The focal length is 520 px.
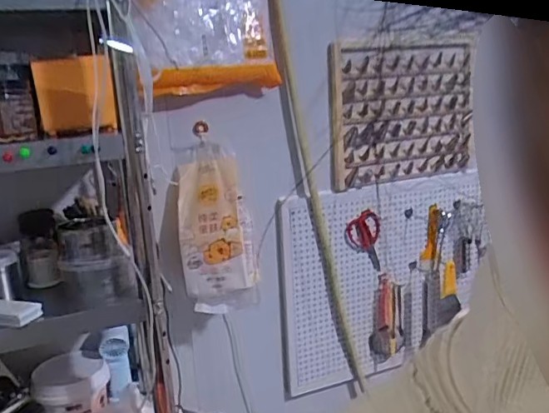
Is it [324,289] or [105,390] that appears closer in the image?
[105,390]

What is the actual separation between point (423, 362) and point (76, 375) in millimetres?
704

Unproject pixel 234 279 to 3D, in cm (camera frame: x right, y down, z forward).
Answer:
(-7.8, 14.0, 100.8)

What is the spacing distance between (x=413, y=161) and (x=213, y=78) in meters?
0.53

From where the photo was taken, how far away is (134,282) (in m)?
0.82

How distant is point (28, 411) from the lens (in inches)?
35.60

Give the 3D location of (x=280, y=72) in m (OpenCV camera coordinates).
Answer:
(0.013, -0.272, 1.070)

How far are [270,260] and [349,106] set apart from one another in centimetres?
37.7

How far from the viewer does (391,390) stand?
1.701 ft

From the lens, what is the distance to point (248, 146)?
1.07 meters

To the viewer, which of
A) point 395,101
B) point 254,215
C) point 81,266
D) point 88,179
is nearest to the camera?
point 81,266

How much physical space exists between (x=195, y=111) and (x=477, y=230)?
77.5cm

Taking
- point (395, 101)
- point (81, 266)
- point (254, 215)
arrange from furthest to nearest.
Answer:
point (395, 101) → point (254, 215) → point (81, 266)

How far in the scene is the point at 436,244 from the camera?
1.31m

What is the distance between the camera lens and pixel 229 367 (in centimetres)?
118.8

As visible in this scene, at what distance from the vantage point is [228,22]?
37.95 inches

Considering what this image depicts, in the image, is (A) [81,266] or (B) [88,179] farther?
(B) [88,179]

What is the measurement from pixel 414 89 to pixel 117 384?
90.8 cm

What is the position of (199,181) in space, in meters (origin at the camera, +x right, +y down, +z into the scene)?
(-0.150, -0.051, 1.049)

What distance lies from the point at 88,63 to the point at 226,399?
0.79 m

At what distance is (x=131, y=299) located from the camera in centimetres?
80.2

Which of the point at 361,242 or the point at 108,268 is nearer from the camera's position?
the point at 108,268

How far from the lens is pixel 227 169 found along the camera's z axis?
3.393 feet
